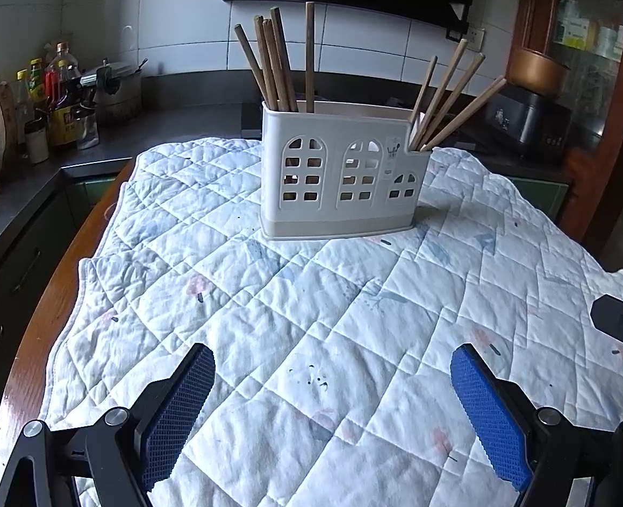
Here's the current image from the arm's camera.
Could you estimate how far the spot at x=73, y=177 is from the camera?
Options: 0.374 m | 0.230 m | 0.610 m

0.610 m

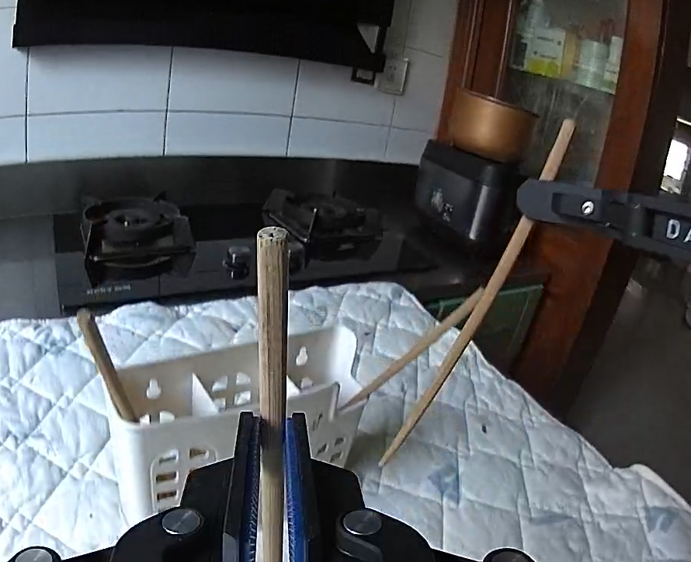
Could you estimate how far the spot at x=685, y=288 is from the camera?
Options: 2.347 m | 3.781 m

3.781 m

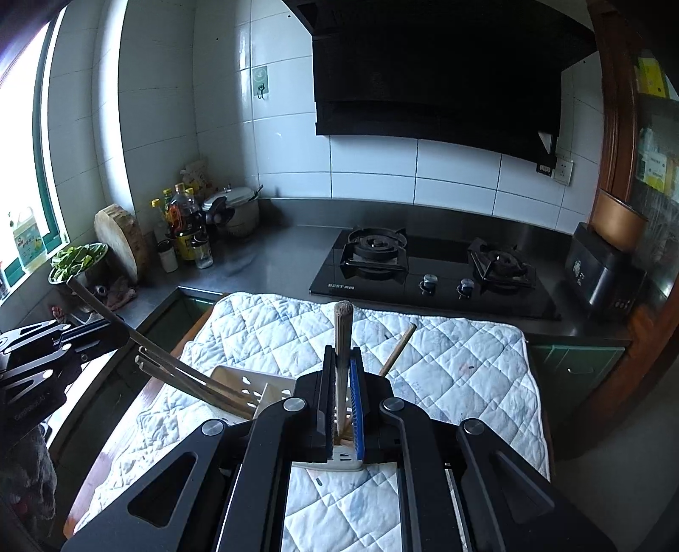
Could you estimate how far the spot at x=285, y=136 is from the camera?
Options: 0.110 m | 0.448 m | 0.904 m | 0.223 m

0.904 m

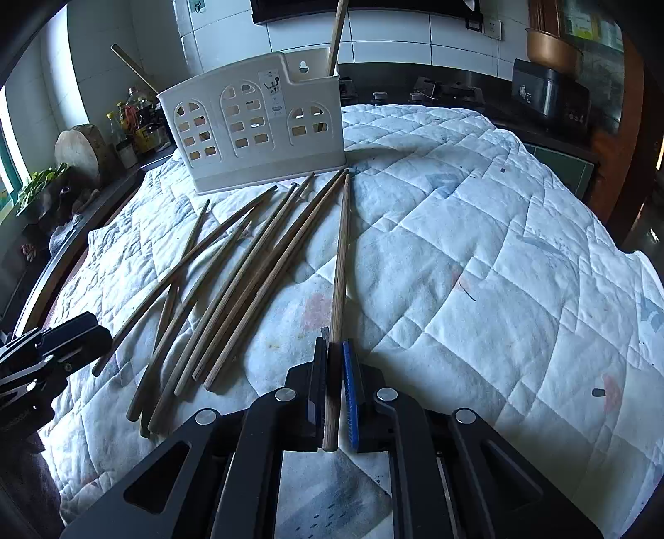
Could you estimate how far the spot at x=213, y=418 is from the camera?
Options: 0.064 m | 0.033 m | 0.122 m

0.064 m

